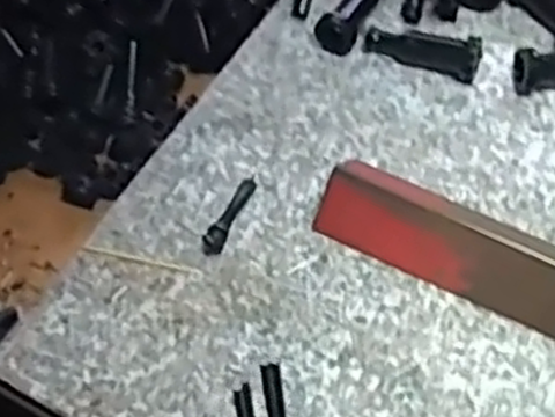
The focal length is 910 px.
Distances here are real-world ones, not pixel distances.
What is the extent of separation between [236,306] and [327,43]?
0.580ft

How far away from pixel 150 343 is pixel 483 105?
0.230 m

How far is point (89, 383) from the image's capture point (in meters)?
0.441

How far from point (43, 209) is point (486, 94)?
0.860 ft

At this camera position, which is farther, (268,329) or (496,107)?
(496,107)

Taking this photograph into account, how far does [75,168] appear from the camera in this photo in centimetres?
54.0

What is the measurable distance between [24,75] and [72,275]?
0.475 feet

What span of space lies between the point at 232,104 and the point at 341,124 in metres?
0.064

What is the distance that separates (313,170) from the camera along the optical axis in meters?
0.502

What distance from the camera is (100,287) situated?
46.9cm

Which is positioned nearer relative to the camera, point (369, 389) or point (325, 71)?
point (369, 389)

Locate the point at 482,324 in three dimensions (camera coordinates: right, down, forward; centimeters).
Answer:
(10.2, 5.8, 44.6)

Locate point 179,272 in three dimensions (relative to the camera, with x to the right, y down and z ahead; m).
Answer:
(-0.050, 0.033, 0.472)

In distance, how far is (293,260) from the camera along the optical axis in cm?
47.2

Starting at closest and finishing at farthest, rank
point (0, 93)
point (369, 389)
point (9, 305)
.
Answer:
point (369, 389) < point (9, 305) < point (0, 93)

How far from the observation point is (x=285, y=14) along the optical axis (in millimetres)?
563

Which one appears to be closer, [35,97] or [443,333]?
[443,333]

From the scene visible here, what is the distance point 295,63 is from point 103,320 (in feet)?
0.627

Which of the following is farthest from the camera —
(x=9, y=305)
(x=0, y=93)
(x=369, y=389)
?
(x=0, y=93)

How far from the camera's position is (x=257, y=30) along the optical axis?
557 mm

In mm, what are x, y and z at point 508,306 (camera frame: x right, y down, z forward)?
(115, 49, 447)

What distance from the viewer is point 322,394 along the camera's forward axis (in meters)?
0.431

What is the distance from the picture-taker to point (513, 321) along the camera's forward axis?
449mm
